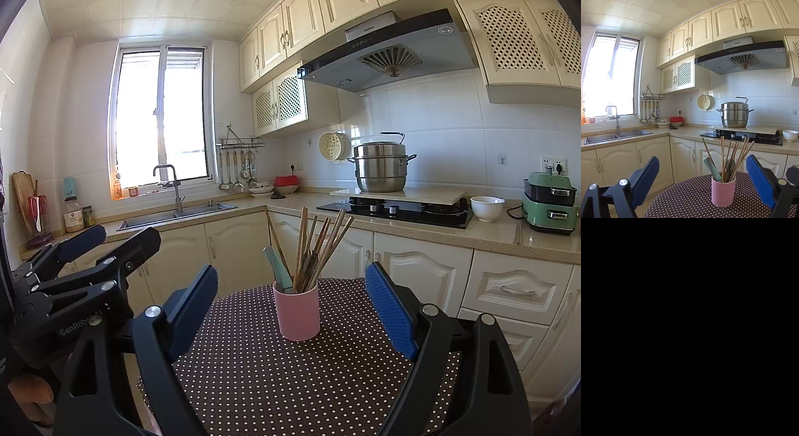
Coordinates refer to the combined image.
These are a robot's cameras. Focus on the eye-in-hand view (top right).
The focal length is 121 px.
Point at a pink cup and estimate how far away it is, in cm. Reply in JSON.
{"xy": [723, 191], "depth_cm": 34.2}
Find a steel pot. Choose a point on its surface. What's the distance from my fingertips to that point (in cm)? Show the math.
Where the fingertips would meet: at (702, 156), depth ≈ 13.1 cm
Steel pot: at (734, 115), depth ≈ 110.5 cm
Forward = object depth − fingertip depth = 110.5 − 13.1 = 97.4 cm
Right of the fingertips ≈ 30.5 cm
Down from the fingertips ≈ -11.5 cm
Distance = √(forward² + right² + down²) = √(97.4² + 30.5² + (-11.5)²) = 102.7 cm
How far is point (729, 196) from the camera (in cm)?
34.8
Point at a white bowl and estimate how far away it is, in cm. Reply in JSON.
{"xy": [790, 135], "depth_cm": 75.8}
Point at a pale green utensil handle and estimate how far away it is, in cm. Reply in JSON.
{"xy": [711, 167], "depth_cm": 38.9}
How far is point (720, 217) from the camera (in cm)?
30.0
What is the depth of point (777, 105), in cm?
112.8
